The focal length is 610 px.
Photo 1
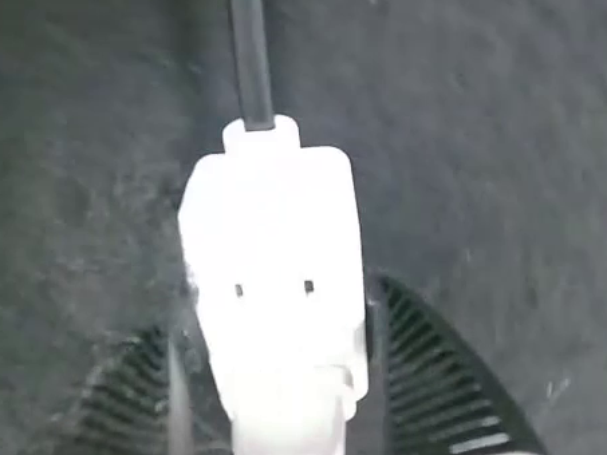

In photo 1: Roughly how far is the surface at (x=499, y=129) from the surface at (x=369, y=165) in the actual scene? It comes to 1.0 inches.
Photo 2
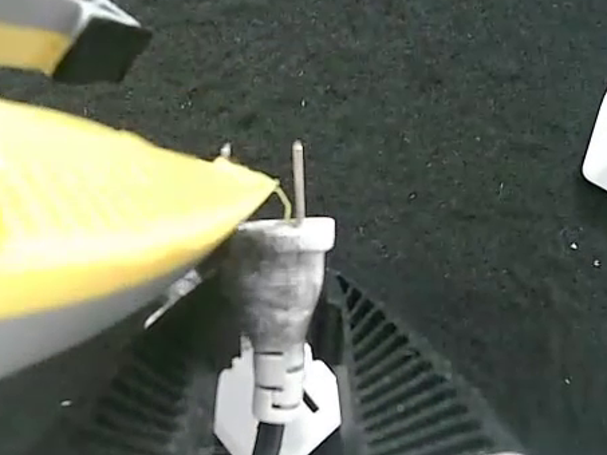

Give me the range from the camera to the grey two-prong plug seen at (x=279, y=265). It's about 4.4 inches away.
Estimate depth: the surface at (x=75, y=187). Roughly 2.4 inches.
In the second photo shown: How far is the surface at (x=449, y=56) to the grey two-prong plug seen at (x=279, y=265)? approx 4.8 inches
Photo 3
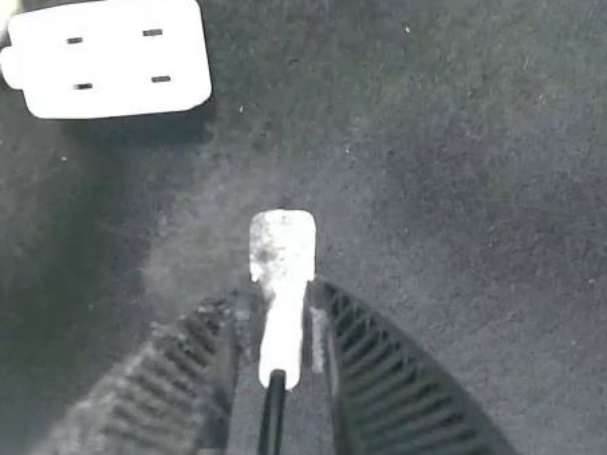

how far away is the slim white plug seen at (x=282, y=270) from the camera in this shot That's 5.5 inches.
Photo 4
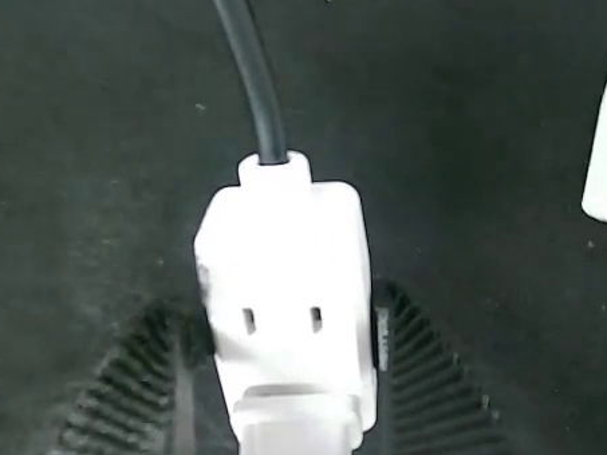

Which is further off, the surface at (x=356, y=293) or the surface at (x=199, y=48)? Farther: the surface at (x=199, y=48)
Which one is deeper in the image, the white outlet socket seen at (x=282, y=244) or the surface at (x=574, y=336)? That would be the surface at (x=574, y=336).
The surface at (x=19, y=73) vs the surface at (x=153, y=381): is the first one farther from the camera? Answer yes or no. Yes
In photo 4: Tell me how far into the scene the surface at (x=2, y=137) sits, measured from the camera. Approximately 7.5 inches.
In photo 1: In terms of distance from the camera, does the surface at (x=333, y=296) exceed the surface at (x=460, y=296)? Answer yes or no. No
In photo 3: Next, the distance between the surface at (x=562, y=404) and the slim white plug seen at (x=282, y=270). ~5.3 inches
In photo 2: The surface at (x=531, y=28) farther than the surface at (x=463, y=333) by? 1.2 inches.
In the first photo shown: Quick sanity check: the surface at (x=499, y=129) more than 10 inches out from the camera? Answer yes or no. No
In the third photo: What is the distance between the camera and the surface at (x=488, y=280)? 7.9 inches, roughly.
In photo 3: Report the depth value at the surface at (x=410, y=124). Close to 7.3 inches.
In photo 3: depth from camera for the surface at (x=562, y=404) It's 8.5 inches away.
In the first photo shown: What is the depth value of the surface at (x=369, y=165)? I'd estimate 4.7 inches.
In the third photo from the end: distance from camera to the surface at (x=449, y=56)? 7.9 inches from the camera.
